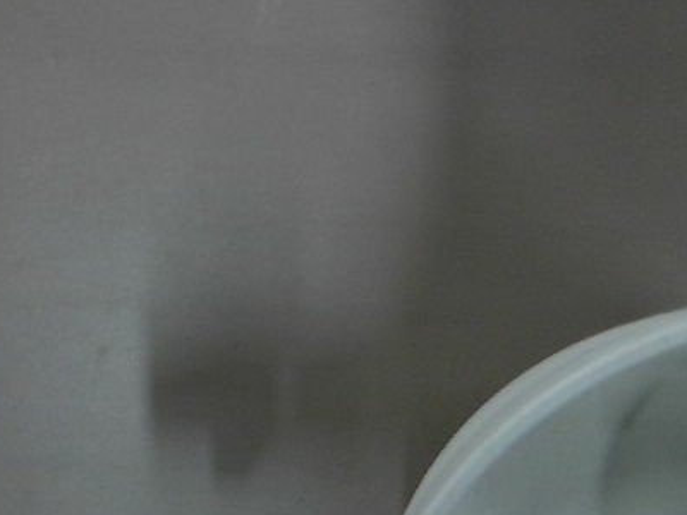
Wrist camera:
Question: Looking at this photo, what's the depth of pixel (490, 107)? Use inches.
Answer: about 7.5 in

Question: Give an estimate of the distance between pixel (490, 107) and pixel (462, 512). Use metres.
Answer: about 0.099 m

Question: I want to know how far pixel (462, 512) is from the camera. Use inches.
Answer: about 7.8 in

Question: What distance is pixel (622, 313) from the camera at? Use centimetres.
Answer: about 19.5 cm

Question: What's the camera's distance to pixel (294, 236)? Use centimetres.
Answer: about 19.1 cm

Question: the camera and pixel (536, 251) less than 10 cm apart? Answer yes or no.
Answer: no

